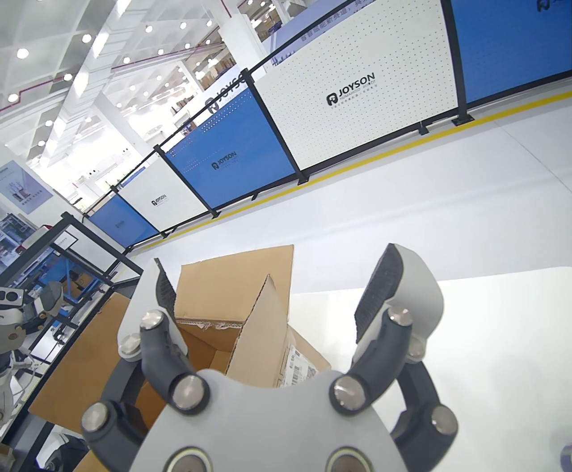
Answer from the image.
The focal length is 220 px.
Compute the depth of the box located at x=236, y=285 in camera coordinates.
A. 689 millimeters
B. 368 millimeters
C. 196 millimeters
B
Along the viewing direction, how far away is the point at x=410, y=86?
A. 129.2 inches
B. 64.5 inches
B
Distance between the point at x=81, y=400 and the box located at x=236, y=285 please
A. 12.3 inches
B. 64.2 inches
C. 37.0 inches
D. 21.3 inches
A
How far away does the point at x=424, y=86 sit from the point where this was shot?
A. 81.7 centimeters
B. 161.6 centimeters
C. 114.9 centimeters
B
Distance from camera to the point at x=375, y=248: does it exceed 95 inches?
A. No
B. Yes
A
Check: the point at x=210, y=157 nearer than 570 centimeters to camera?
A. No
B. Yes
B
